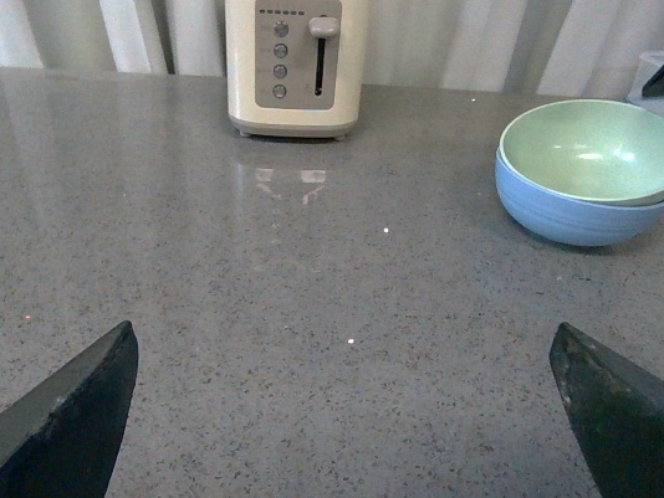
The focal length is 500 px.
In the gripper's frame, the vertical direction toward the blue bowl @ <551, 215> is down.
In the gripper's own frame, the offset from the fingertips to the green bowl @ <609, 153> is 27.2 cm right, 8.5 cm down and 33.5 cm forward.
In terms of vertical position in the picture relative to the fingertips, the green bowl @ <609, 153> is further up.
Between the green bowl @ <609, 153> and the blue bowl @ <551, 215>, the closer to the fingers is the blue bowl.
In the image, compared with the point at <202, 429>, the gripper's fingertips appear higher.
